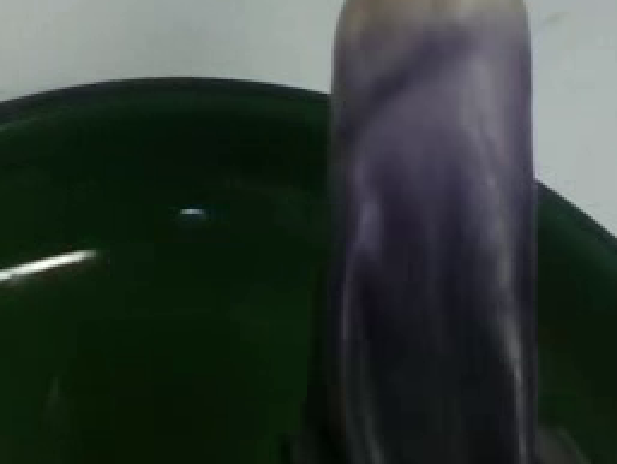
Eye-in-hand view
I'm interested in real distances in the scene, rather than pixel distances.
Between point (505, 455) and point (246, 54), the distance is 0.183 metres.
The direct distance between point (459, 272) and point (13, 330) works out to 0.140 metres.
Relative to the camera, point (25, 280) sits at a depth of 0.289 metres.
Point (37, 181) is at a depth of 0.286 metres.
